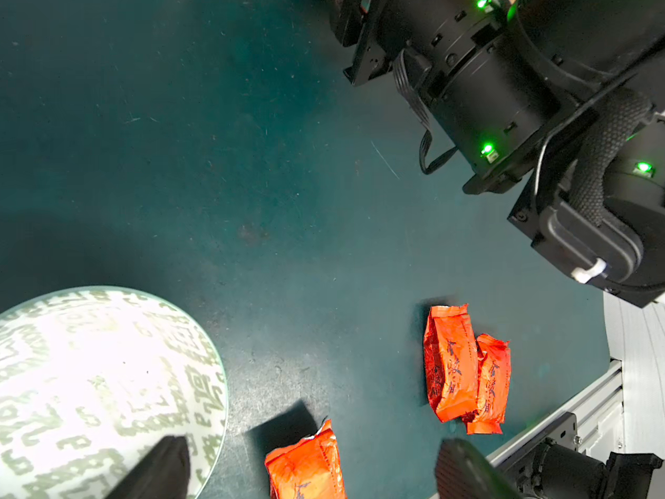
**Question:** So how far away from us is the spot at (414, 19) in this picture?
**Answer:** Roughly 6.8 inches.

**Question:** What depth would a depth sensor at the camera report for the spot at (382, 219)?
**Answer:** Roughly 12.5 inches.

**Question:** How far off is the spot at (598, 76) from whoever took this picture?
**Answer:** Roughly 5.3 inches.

